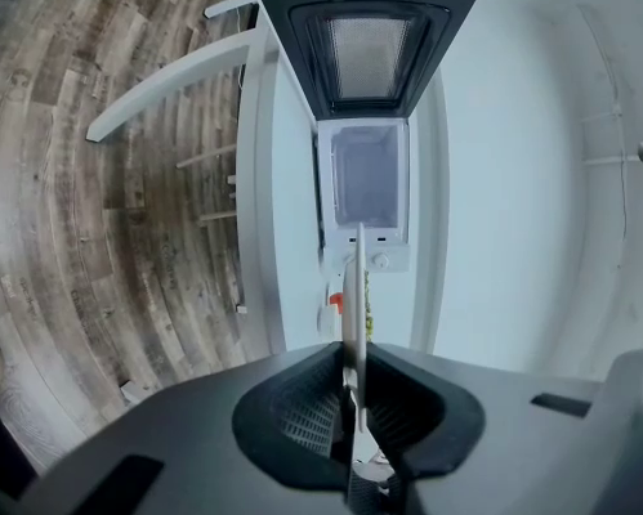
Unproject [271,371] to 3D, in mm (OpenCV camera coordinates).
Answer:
(-23, 50, 79)

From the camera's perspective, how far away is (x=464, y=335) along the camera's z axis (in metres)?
1.268

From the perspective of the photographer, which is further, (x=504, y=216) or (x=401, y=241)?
(x=504, y=216)

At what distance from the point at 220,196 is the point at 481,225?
5.668 feet

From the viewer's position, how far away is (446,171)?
3.392ft

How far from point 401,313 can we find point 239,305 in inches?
47.74

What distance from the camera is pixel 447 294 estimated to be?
1.210 metres

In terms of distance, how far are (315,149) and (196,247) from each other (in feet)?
2.786

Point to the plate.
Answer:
[352, 308]

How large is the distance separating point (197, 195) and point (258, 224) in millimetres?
979

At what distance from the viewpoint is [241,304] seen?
1.322 m

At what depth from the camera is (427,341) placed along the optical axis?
1430mm

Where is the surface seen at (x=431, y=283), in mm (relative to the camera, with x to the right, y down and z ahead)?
(828, 208, 1332)

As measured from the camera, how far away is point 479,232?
106.3 centimetres

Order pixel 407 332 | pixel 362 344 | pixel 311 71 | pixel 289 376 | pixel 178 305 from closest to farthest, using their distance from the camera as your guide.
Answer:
1. pixel 289 376
2. pixel 362 344
3. pixel 311 71
4. pixel 178 305
5. pixel 407 332

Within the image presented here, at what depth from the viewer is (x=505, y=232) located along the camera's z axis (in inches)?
40.22

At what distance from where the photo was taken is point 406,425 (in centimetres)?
6.5

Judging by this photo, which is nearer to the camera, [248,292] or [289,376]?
[289,376]
